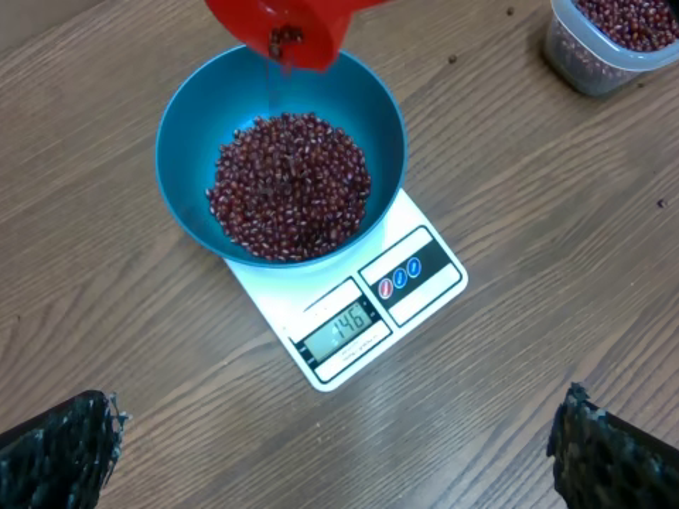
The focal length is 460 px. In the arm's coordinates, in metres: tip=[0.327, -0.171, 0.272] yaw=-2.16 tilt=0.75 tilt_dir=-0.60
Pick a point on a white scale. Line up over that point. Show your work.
White scale: pixel (341, 306)
Spot straight below the gripper: (332, 400)
Error right in the image ≈ 0.006 m
Error up in the image ≈ 0.070 m
Image right, in the arm's axes = (cos(yaw), sin(yaw)) = (cos(-2.16), sin(-2.16)) = (-0.556, -0.831)
Image up, in the arm's axes = (-sin(yaw), cos(yaw)) = (0.831, -0.556)
Move = error right × image right + error up × image up = 0.006 × (-0.556, -0.831) + 0.070 × (0.831, -0.556) = (0.055, -0.044) m
Goal = tip + move = (0.327, -0.171) + (0.055, -0.044) = (0.382, -0.215) m
Length of the move = √(0.055² + (-0.044)²) = 0.070 m
Lined up already (within 0.02 m)? 0.070 ≥ 0.02, so no
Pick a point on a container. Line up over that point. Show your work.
Container: pixel (596, 64)
Spot straight below the gripper: (332, 400)
Error right in the image ≈ 0.217 m
Error up in the image ≈ 0.270 m
Image right, in the arm's axes = (cos(yaw), sin(yaw)) = (cos(-2.16), sin(-2.16)) = (-0.556, -0.831)
Image up, in the arm's axes = (-sin(yaw), cos(yaw)) = (0.831, -0.556)
Move = error right × image right + error up × image up = 0.217 × (-0.556, -0.831) + 0.270 × (0.831, -0.556) = (0.104, -0.330) m
Goal = tip + move = (0.327, -0.171) + (0.104, -0.330) = (0.431, -0.501) m
Length of the move = √(0.104² + (-0.330)²) = 0.346 m
Lined up already (within 0.02 m)? 0.346 ≥ 0.02, so no
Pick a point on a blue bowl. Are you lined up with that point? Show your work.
Blue bowl: pixel (225, 96)
Spot straight below the gripper: (332, 400)
Error right in the image ≈ -0.083 m
Error up in the image ≈ 0.218 m
Image right, in the arm's axes = (cos(yaw), sin(yaw)) = (cos(-2.16), sin(-2.16)) = (-0.556, -0.831)
Image up, in the arm's axes = (-sin(yaw), cos(yaw)) = (0.831, -0.556)
Move = error right × image right + error up × image up = -0.083 × (-0.556, -0.831) + 0.218 × (0.831, -0.556) = (0.227, -0.052) m
Goal = tip + move = (0.327, -0.171) + (0.227, -0.052) = (0.554, -0.223) m
Length of the move = √(0.227² + (-0.052)²) = 0.233 m
Lined up (within 0.02 m)? 0.233 ≥ 0.02, so no
